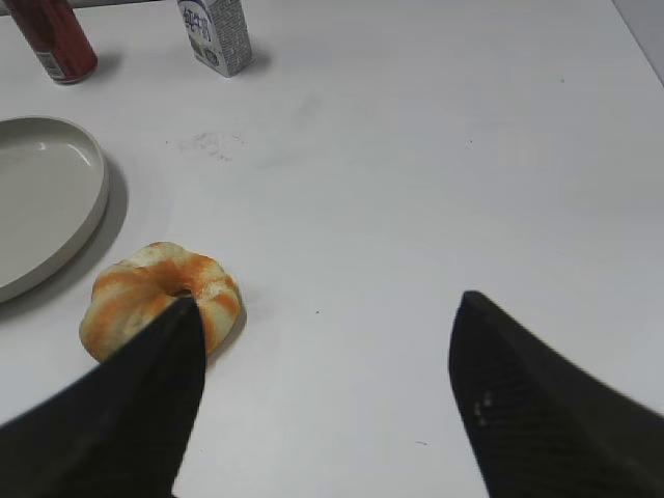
Question: Is the plate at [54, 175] leftwards compared to the claw?
Answer: yes

